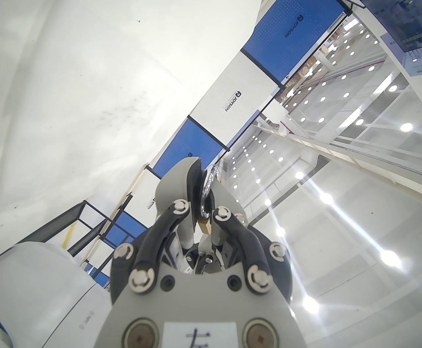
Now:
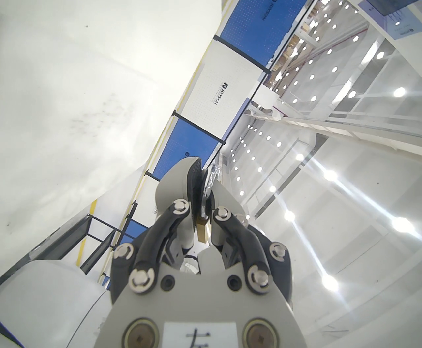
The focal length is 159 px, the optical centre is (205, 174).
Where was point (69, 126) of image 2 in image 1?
[98, 117]
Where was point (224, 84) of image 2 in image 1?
[237, 92]
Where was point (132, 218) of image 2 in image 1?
[125, 209]
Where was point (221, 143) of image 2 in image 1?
[225, 150]
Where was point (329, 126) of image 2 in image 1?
[332, 149]
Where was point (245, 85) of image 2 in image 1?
[258, 97]
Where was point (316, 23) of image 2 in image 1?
[334, 47]
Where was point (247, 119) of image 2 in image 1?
[253, 129]
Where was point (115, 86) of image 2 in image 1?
[149, 84]
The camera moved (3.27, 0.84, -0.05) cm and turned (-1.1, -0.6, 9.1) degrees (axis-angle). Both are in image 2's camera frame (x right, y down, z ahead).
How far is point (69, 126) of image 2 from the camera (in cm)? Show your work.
Match in image 1: (98, 117)
Lens distortion: too large to triangulate
Depth by eye ≈ 19.4 cm
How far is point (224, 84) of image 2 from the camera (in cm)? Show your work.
Match in image 1: (237, 92)
Lens distortion: small
With the camera's turn undone = (237, 92) rotated by (1.1, 0.6, -9.1) degrees = (225, 84)
Disparity in x = 225 − 224 = 1 px, too small to triangulate
Depth by eye ≈ 284.3 cm
